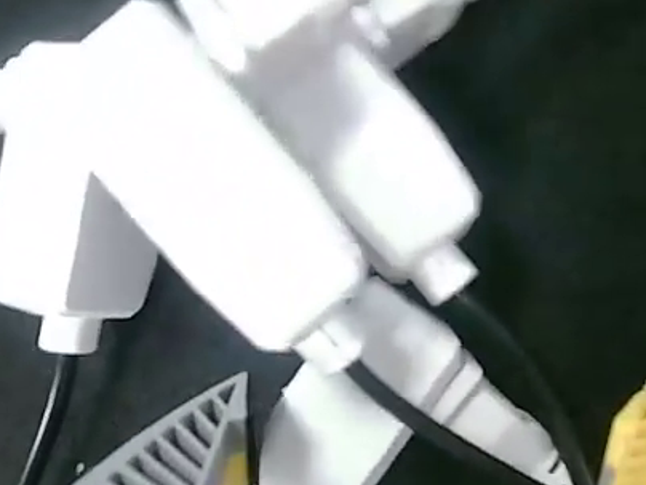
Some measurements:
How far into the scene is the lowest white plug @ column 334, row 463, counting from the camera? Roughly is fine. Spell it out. Twelve centimetres.
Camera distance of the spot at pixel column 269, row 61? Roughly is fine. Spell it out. Twelve centimetres.
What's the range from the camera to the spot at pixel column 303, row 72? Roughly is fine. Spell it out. Twelve centimetres.
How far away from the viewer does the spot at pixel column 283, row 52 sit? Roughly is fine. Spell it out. Twelve centimetres.
